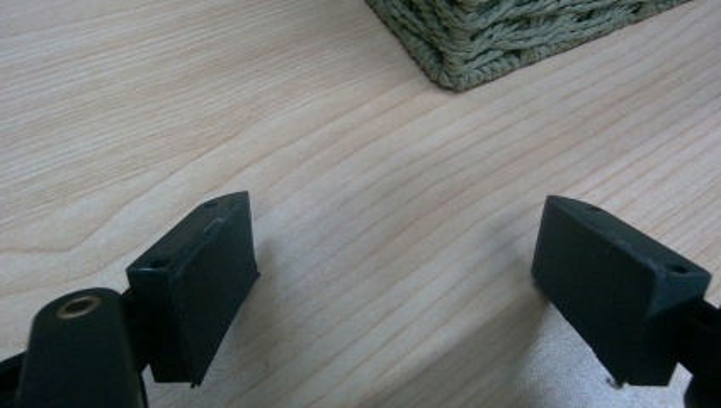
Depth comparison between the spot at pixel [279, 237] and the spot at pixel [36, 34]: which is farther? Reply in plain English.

The spot at pixel [36, 34] is deeper.

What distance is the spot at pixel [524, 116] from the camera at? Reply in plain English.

12.7 centimeters, roughly.

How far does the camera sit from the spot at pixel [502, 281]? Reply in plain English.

Depth: 10.1 centimeters.

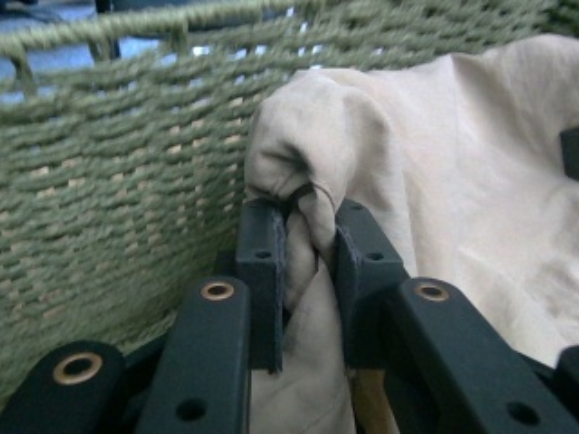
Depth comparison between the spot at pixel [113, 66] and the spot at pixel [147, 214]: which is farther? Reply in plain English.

The spot at pixel [147, 214] is deeper.

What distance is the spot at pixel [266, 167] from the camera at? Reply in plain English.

9.7 centimeters, roughly.

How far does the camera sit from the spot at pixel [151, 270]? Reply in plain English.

Depth: 19.1 centimeters.

